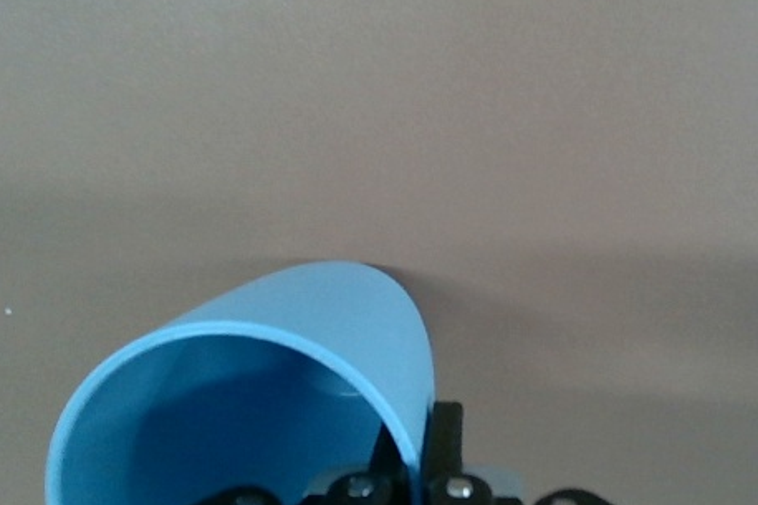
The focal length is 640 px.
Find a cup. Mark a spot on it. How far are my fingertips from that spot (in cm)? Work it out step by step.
Where the fingertips would meet: pixel (428, 442), depth ≈ 16.4 cm
Cup: pixel (250, 424), depth ≈ 19.3 cm
Ahead = object depth − fingertip depth = 19.3 − 16.4 = 2.9 cm
Right of the fingertips ≈ -5.6 cm
Down from the fingertips ≈ 0.5 cm
Straight-line distance = √(ahead² + right² + down²) = √(2.9² + (-5.6)² + 0.5²) = 6.3 cm
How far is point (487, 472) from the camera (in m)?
0.23
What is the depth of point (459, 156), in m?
0.22
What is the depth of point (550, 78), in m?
0.21
